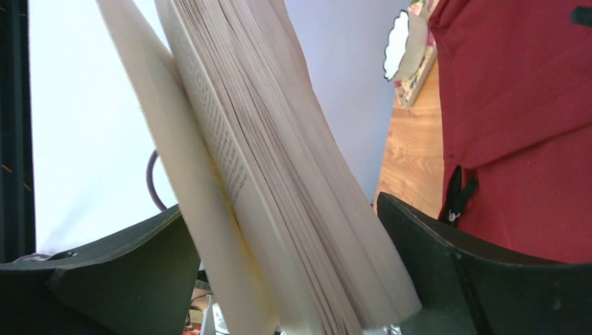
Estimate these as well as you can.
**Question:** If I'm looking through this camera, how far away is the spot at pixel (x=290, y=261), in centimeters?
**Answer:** 9.0 cm

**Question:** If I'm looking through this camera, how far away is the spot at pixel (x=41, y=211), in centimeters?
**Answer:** 82.8 cm

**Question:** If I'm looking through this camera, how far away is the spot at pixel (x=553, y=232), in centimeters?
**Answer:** 22.1 cm

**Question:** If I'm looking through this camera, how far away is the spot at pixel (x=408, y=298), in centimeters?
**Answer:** 9.4 cm

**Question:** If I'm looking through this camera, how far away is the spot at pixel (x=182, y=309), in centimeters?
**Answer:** 12.0 cm

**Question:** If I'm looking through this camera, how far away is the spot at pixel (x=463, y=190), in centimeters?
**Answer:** 35.7 cm

